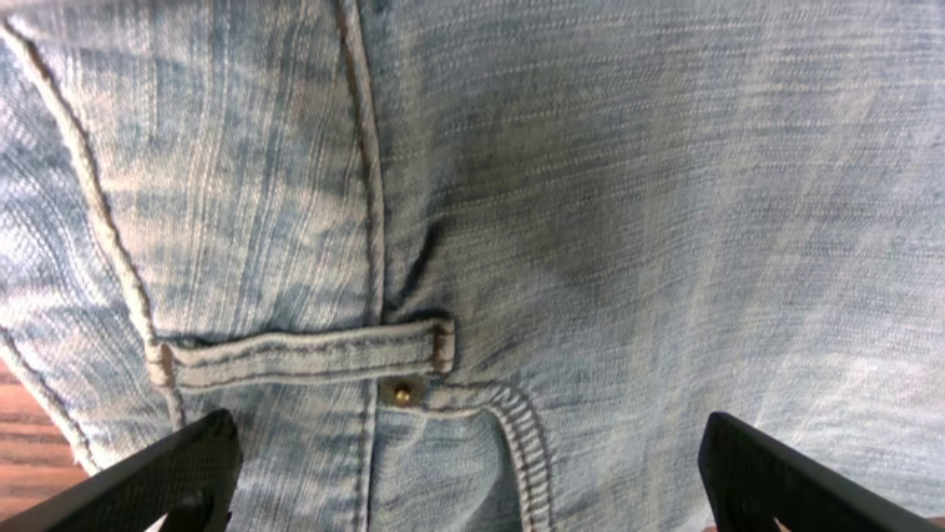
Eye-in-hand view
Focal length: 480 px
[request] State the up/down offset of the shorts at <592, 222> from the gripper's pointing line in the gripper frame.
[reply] 3.4 centimetres up
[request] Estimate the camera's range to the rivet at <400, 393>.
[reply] approximately 11.3 centimetres
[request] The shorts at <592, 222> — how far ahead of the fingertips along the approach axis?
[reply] approximately 3.0 centimetres
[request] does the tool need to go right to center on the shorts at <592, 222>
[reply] yes
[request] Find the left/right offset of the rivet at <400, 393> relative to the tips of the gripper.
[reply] 1.6 centimetres left
